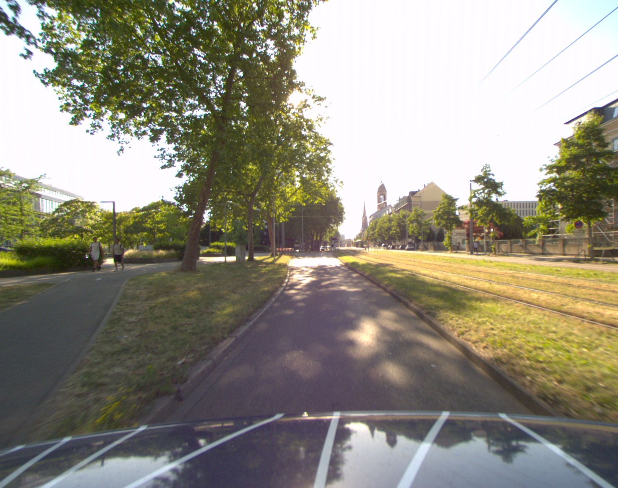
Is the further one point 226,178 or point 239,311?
point 226,178

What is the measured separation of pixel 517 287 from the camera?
9.64 meters

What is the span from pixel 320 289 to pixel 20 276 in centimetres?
1338

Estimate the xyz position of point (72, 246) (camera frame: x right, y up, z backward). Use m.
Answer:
(-12.47, -0.17, -18.47)

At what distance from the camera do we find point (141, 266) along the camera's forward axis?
74.2 ft

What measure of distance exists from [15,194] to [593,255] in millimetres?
61610

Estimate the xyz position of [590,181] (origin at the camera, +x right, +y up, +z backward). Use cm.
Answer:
(2037, 450, -2148)

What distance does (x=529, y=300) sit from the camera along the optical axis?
7.46m

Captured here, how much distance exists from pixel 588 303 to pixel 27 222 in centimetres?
5526

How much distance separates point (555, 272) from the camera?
44.9ft

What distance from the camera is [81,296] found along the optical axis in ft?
32.9

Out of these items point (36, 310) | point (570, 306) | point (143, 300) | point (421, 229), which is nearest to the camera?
point (570, 306)

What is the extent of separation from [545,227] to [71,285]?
160ft

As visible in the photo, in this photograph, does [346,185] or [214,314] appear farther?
[346,185]

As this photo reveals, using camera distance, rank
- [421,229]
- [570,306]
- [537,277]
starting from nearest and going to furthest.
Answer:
[570,306], [537,277], [421,229]

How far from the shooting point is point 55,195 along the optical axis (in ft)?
255

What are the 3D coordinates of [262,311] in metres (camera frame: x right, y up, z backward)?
(-1.07, -1.67, -8.01)

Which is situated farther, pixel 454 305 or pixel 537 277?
pixel 537 277

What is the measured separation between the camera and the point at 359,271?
1802cm

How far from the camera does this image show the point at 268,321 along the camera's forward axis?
7.54m

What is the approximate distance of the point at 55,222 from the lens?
41.3 m

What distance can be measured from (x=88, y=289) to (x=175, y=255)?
698 inches

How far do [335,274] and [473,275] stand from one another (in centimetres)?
726
